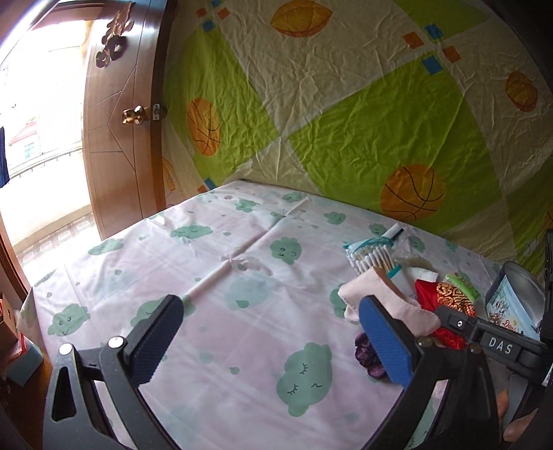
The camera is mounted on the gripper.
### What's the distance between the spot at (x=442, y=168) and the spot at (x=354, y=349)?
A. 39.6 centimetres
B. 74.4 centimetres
A

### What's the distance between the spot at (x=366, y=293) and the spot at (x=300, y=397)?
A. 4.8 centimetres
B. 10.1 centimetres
B

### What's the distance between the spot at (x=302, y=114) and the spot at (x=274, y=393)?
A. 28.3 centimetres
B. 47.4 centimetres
B

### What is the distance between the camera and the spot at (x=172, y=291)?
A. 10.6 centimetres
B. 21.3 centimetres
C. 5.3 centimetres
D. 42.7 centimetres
B

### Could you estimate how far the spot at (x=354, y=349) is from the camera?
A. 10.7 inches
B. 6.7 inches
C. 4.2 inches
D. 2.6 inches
B

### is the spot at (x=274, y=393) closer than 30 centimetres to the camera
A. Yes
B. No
A

